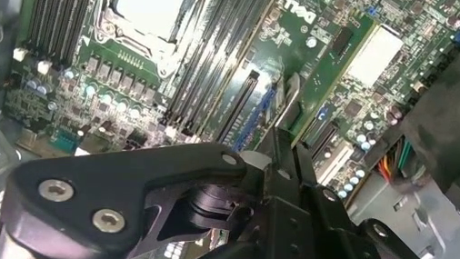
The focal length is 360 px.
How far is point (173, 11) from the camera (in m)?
0.270
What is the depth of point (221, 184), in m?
0.112
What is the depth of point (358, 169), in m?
0.332
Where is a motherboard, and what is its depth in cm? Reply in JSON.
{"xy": [145, 50], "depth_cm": 28.9}
